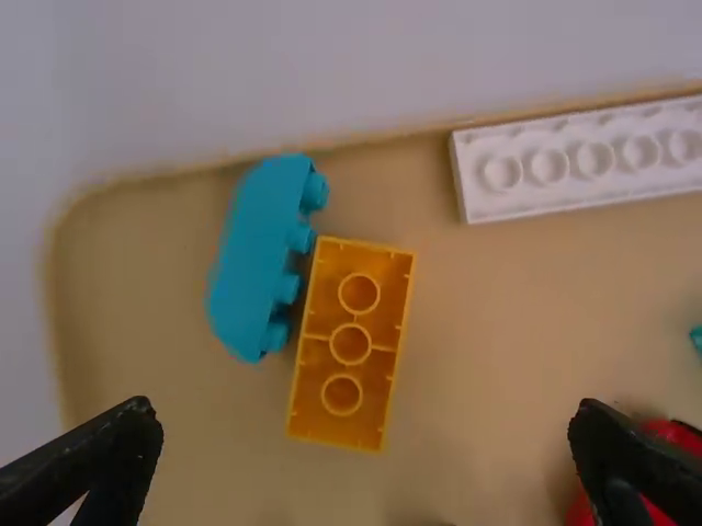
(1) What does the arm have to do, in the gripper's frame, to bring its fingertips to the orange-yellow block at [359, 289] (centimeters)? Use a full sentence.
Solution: Expressed in the hand's own frame, the displacement to the orange-yellow block at [359, 289] is 0.1 cm to the left, 0.5 cm up and 5.2 cm forward.
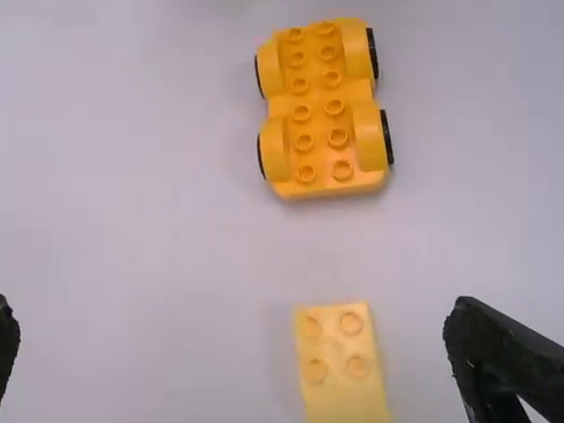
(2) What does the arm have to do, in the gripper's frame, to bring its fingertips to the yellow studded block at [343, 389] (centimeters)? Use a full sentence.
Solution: Expressed in the hand's own frame, the displacement to the yellow studded block at [343, 389] is 4.4 cm to the right, 8.1 cm down and 4.4 cm forward.
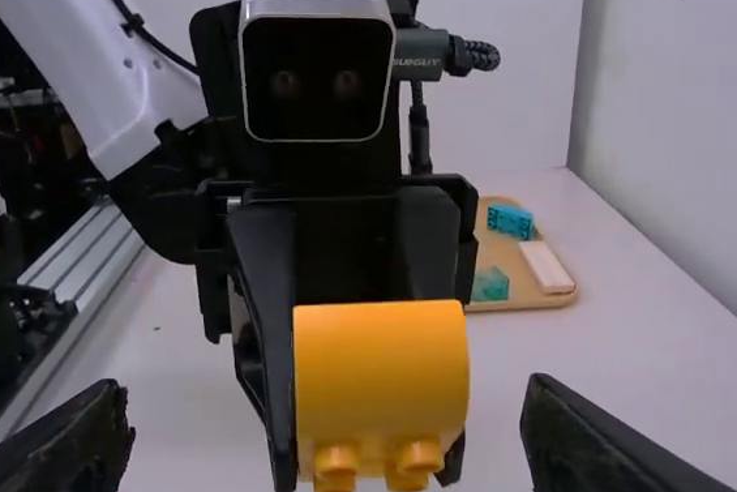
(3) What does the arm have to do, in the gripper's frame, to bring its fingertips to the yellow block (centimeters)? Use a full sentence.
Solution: Expressed in the hand's own frame, the displacement to the yellow block is 1.0 cm to the right, 1.1 cm up and 0.3 cm back.
